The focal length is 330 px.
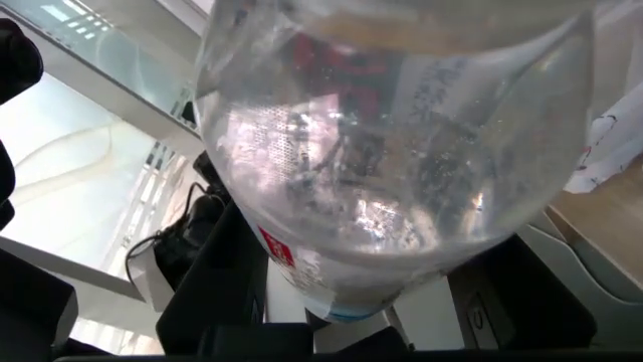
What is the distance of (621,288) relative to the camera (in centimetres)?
88.6

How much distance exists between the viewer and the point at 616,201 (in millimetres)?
419

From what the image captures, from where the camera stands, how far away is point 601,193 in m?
0.434

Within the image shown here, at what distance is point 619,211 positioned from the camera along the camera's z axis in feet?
1.349

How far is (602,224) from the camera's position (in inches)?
16.36

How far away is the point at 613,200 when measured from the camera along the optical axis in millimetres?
421

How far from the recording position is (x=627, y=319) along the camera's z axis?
84.3 centimetres

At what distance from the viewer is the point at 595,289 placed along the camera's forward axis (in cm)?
92.3
